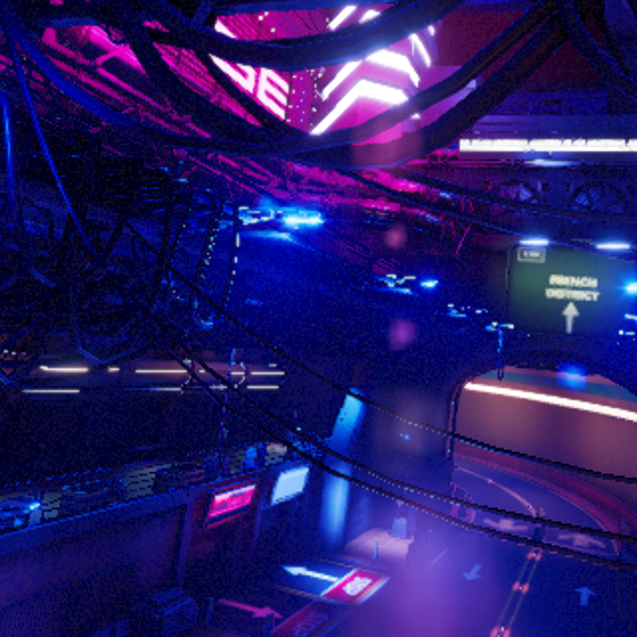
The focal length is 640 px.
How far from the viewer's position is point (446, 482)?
137 ft

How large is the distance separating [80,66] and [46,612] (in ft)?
57.2

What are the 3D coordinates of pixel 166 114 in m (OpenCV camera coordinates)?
(-6.01, -8.37, 26.38)

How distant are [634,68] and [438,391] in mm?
29439

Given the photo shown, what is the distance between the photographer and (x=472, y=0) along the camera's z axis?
165 ft

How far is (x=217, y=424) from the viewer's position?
37672 mm

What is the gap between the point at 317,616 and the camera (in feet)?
87.6

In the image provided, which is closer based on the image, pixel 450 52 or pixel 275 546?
pixel 275 546

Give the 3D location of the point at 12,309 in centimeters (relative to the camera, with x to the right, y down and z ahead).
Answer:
(-511, -21, 1166)

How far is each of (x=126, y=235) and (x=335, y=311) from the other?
34.7 ft

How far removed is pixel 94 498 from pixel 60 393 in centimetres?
633

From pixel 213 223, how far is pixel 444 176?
36.8m

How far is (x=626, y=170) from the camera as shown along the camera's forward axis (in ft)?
123

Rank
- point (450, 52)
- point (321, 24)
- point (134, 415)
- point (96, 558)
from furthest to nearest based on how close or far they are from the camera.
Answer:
point (450, 52) > point (321, 24) > point (134, 415) > point (96, 558)

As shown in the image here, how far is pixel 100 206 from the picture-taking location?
1076cm

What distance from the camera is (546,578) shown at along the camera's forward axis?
110ft

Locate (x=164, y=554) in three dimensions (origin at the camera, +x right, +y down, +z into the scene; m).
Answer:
(-5.43, 8.53, 24.86)

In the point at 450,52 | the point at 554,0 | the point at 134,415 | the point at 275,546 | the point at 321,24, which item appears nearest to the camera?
the point at 554,0

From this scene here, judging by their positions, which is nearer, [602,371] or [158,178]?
[158,178]

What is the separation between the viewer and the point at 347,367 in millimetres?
41486

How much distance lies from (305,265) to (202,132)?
15.1 meters

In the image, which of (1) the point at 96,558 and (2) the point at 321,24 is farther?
(2) the point at 321,24

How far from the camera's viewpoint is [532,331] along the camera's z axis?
3658cm
